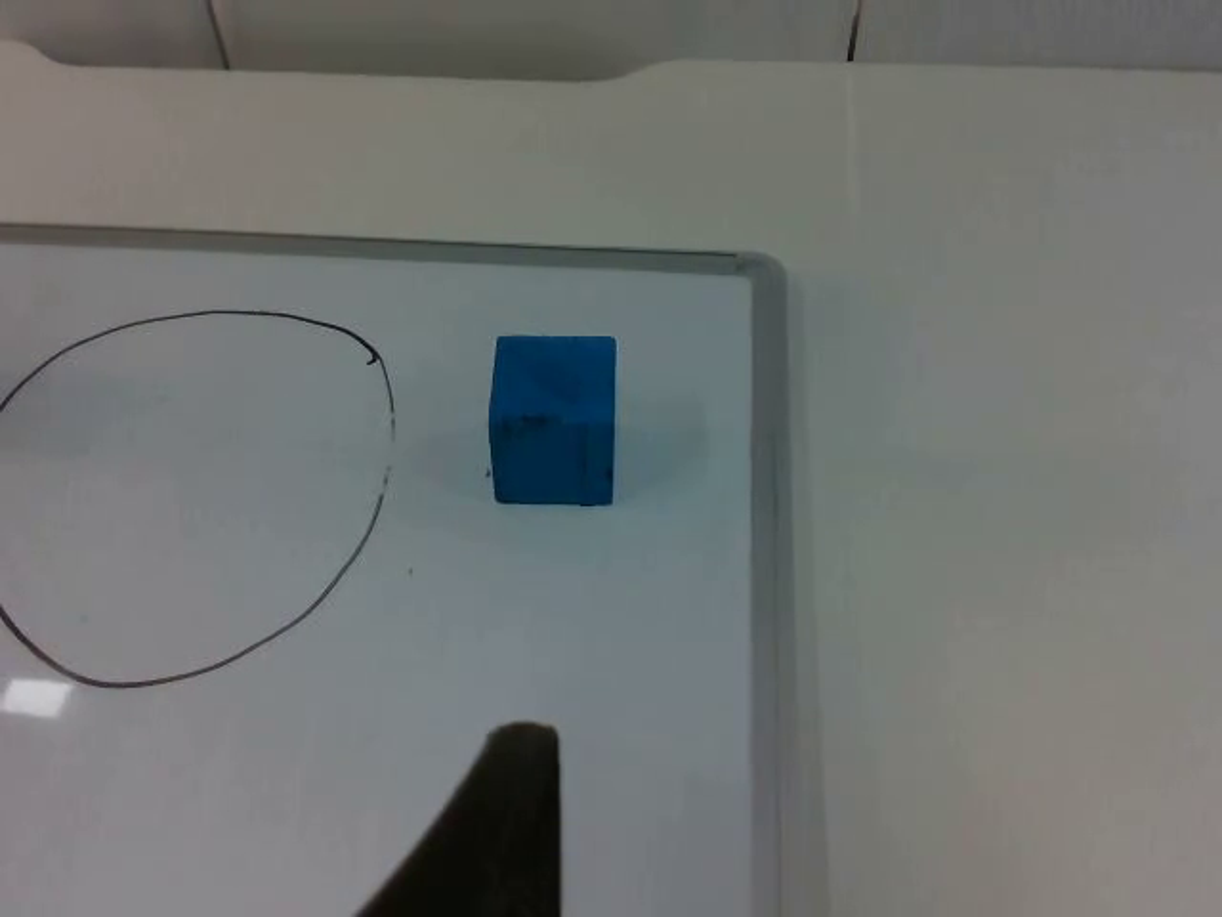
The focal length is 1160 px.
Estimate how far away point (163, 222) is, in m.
0.612
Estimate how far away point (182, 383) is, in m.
0.525
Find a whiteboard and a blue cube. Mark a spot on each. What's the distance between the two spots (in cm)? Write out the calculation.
Whiteboard: pixel (193, 463), depth ~ 49.4 cm
Blue cube: pixel (554, 383), depth ~ 45.0 cm
Offset across the image ~ 15.7 cm
Depth offset = 49.4 - 45.0 = 4.4 cm
Straight-line distance = sqrt(offset across the image**2 + depth offset**2) = sqrt(15.7**2 + 4.4**2) = 16.3 cm
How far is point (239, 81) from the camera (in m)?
0.706
